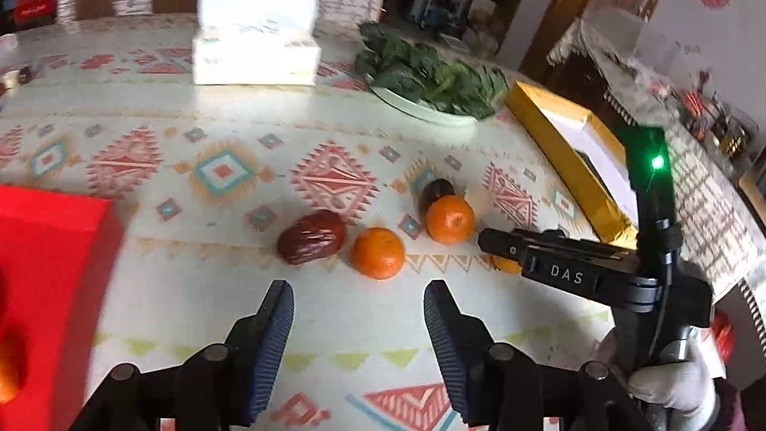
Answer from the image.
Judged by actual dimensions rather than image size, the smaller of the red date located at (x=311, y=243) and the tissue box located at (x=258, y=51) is the red date.
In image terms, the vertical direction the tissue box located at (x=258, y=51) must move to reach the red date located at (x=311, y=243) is down.
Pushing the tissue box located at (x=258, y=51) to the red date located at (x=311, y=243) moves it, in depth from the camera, closer
